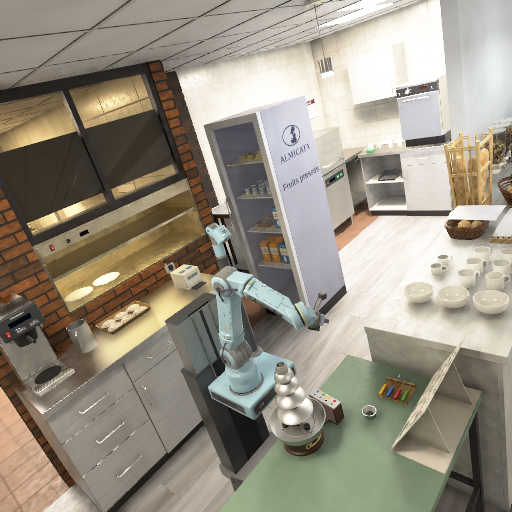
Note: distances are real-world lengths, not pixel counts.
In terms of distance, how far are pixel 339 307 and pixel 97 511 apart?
244.4 cm

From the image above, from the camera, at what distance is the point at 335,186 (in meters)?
5.12

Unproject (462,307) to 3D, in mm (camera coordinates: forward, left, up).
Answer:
(1807, -936, -233)

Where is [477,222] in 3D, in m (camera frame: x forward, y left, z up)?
(2.342, -1.301, 0.197)

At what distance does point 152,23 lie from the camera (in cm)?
174.3

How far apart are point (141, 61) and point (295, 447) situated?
2614 mm

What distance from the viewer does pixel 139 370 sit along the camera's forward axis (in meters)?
2.38

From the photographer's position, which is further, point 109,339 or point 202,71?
point 202,71

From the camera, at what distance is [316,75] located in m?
5.75

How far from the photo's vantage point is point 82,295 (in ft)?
9.13

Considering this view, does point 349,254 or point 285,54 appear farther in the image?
point 285,54

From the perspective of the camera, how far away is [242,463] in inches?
83.96

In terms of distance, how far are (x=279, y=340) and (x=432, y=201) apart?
9.112ft

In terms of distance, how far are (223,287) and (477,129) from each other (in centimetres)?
246.0

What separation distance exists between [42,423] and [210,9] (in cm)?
229.6

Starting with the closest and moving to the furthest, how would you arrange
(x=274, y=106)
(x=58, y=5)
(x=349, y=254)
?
(x=58, y=5) < (x=274, y=106) < (x=349, y=254)

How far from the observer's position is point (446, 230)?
8.344 feet

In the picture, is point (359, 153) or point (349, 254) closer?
point (349, 254)

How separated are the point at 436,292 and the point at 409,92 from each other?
3356 millimetres

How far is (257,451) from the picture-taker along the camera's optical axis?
2.20 m

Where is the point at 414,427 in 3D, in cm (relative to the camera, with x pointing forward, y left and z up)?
(146.0, -58.0, -62.8)

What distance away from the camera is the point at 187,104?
13.759ft

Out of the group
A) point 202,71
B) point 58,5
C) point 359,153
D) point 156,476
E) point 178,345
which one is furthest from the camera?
point 359,153
